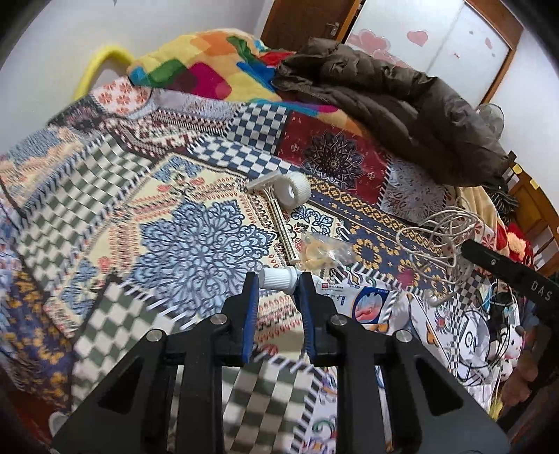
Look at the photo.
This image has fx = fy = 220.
(1) Please tell me the depth of the patterned bedspread at (195, 240) as seen from the camera. (in inches) Leave out the unit.
Solution: 7.3
(2) Please tell me the depth of the jacket at (401, 108) as seen from the camera. (in inches) Leave out the unit.
Solution: 11.8
(3) Please tell me the depth of the razor at (280, 216) as seen from the camera. (in inches) Leave out the unit.
Solution: 8.7
(4) Please tell me the depth of the surface at (344, 302) as seen from the camera. (in inches) Leave out the unit.
Solution: 5.1
(5) Please tell me the depth of the tape roll at (293, 190) as seen from the camera. (in inches) Leave out the unit.
Solution: 8.6
(6) Please tell me the depth of the surface at (322, 350) as seen from the camera. (in inches) Leave out the unit.
Solution: 2.6
(7) Which one is farther, camera-wise: the surface at (285, 186) or the surface at (360, 160)?
Solution: surface at (360, 160)
(8) What is the depth separation between the surface at (231, 336) and the surface at (109, 191), the farther of the two (inches)? Leave out the unit.
Solution: 4.5
